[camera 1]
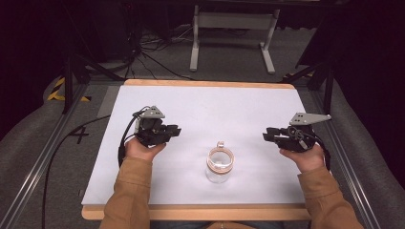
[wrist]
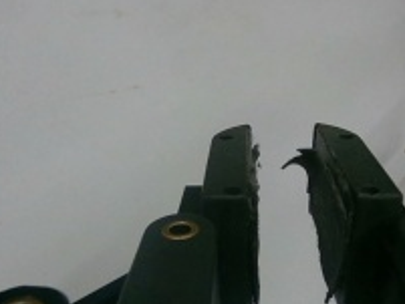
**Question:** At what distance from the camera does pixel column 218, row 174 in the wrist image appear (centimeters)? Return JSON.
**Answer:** {"result_cm": 9.0}

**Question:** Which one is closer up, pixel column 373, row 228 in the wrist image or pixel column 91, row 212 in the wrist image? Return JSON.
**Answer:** {"result": "pixel column 373, row 228 in the wrist image"}

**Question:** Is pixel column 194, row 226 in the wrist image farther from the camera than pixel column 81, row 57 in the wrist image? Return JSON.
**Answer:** {"result": false}

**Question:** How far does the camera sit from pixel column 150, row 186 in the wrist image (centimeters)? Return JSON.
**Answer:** {"result_cm": 23.6}

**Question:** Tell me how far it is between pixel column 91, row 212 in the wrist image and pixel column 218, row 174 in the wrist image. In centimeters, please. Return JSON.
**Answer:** {"result_cm": 14.8}

